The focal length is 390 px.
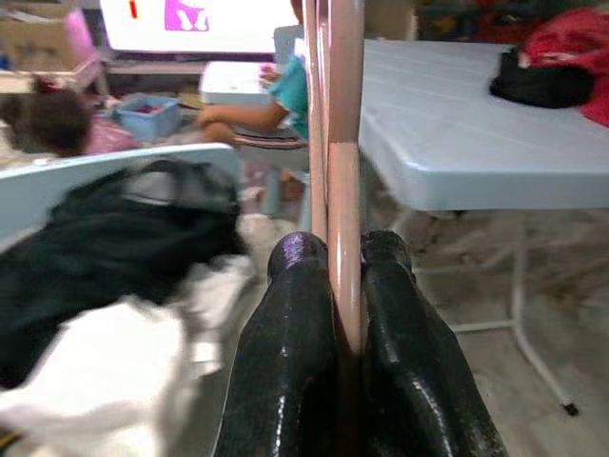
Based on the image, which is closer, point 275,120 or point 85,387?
point 85,387

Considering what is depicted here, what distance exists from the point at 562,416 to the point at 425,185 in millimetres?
903

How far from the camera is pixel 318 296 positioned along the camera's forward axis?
0.214 ft

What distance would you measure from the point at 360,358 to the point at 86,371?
302 millimetres

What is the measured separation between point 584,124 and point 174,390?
546mm

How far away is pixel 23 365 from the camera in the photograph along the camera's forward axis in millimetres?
343

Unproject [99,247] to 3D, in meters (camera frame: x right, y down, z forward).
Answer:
(-0.183, 0.019, 0.342)

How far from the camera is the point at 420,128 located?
43.6 cm

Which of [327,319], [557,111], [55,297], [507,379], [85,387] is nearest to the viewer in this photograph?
[327,319]

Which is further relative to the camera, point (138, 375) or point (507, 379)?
point (507, 379)

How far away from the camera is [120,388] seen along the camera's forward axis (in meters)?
0.28

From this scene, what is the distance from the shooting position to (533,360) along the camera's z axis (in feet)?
3.23

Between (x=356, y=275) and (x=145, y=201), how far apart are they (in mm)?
327

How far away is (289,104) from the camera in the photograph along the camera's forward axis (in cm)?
116.1

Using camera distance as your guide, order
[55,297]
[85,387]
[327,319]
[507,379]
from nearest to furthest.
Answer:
[327,319] → [85,387] → [55,297] → [507,379]

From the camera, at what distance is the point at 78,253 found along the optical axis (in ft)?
1.16

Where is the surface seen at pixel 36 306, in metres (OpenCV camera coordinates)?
(-0.248, 0.074, 0.355)

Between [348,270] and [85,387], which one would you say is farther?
[85,387]

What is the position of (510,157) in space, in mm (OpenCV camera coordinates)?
(200, -67, 380)

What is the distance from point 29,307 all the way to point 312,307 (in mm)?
393

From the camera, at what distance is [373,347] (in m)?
0.06

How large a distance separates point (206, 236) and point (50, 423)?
0.617 ft

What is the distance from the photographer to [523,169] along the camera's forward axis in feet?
1.20
